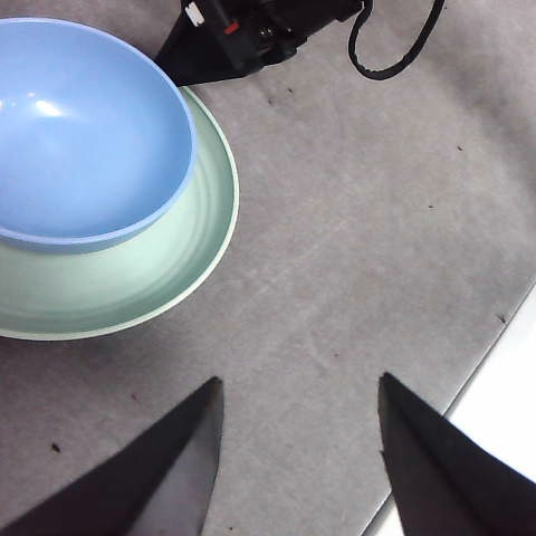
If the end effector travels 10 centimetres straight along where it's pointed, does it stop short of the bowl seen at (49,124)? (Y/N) Y
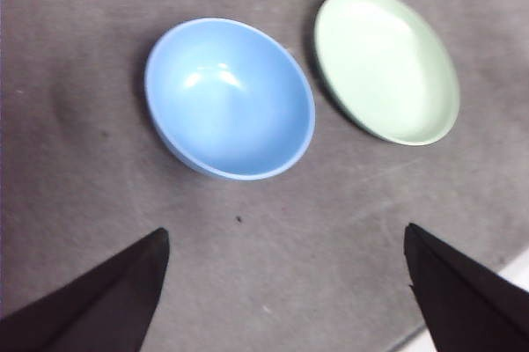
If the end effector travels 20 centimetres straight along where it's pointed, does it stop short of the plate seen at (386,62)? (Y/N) Y
